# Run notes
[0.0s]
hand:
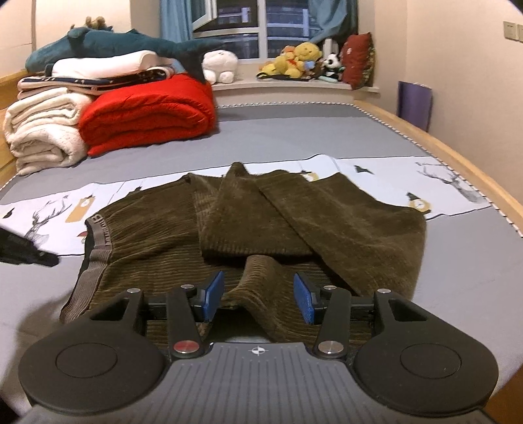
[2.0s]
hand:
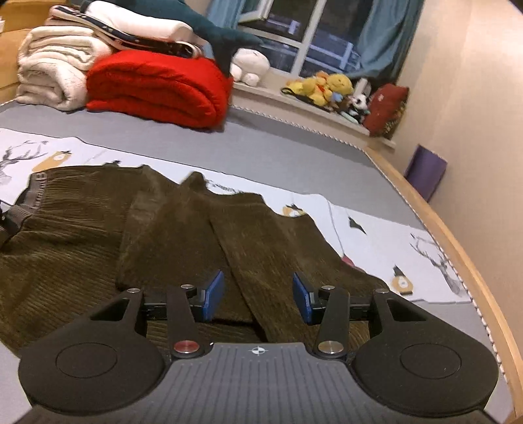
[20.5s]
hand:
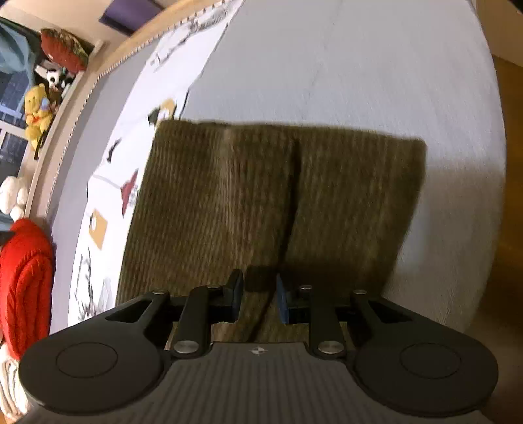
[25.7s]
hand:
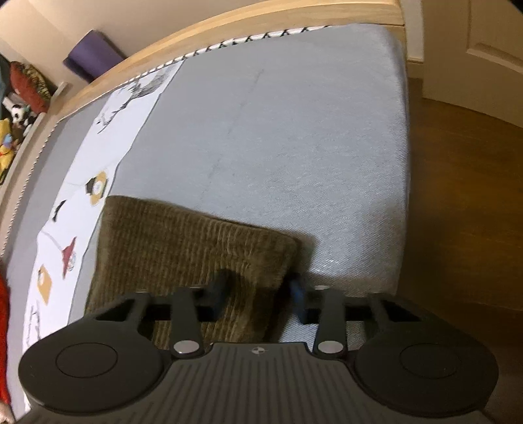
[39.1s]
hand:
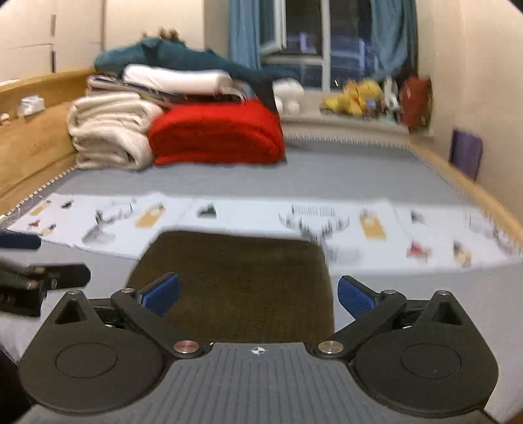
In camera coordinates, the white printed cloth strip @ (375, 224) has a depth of 62.1 centimetres.
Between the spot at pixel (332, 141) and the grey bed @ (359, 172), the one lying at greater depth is the spot at pixel (332, 141).
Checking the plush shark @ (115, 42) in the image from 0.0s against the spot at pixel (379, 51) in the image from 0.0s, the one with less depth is the plush shark @ (115, 42) in the image from 0.0s.
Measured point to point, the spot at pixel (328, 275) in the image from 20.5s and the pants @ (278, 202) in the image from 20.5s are 5.4 centimetres apart.
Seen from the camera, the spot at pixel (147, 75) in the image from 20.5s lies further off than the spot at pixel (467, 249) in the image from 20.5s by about 34.1 centimetres.
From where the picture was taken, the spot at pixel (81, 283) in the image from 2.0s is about 19.9 centimetres away.
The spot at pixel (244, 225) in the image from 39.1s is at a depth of 63.6 centimetres.
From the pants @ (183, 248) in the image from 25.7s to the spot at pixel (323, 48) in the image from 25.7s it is 27.3 centimetres.
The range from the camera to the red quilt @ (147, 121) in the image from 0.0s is 81.9 centimetres.
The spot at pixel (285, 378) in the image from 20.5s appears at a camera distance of 4.6 centimetres.
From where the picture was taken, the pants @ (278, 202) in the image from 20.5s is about 15.3 centimetres away.
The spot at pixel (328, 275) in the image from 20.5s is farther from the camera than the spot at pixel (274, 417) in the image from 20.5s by 9.9 centimetres.
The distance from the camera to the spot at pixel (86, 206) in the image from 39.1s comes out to 73.8 centimetres.
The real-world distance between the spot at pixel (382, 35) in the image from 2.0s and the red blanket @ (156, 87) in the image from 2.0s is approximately 167.0 centimetres.
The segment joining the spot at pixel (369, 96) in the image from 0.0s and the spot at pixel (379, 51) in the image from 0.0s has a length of 31.2 centimetres.
